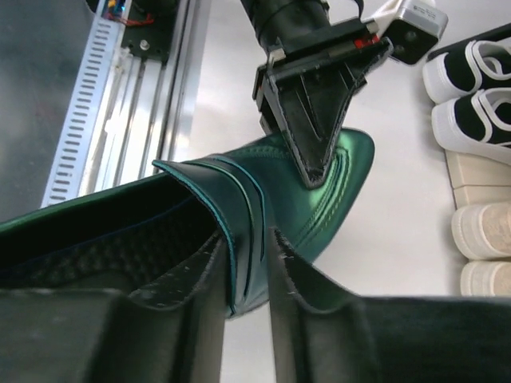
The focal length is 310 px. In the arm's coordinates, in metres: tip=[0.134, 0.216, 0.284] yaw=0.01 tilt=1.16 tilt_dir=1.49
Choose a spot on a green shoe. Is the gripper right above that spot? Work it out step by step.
Green shoe: at (235, 201)
Where the gripper would land: (247, 236)
Offset right in the image ≈ -0.006 m
Offset up in the image ≈ 0.017 m
Image right, in the arm's axes = (cos(yaw), sin(yaw)) = (cos(0.01), sin(0.01)) = (1.000, 0.010)
Image up, in the arm's axes = (-sin(yaw), cos(yaw)) = (-0.010, 1.000)
Move = offset right × image right + offset up × image up = -0.006 × (1.000, 0.010) + 0.017 × (-0.010, 1.000) = (-0.006, 0.017) m
Goal = tip + move = (0.134, 0.216) + (-0.006, 0.017) = (0.128, 0.233) m
Distance to move = √((-0.006)² + 0.017²) = 0.018 m
Lined up (within 0.02 m)? 0.018 < 0.02, so yes
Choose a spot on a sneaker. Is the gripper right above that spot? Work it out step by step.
Sneaker: at (481, 227)
Where the gripper would land: (247, 236)
Offset right in the image ≈ 0.354 m
Offset up in the image ≈ 0.049 m
Image right, in the arm's axes = (cos(yaw), sin(yaw)) = (cos(0.01), sin(0.01)) = (1.000, 0.010)
Image up, in the arm's axes = (-sin(yaw), cos(yaw)) = (-0.010, 1.000)
Move = offset right × image right + offset up × image up = 0.354 × (1.000, 0.010) + 0.049 × (-0.010, 1.000) = (0.354, 0.053) m
Goal = tip + move = (0.134, 0.216) + (0.354, 0.053) = (0.488, 0.269) m
Distance to move = √(0.354² + 0.053²) = 0.358 m
Lined up (within 0.02 m)? 0.358 ≥ 0.02, so no
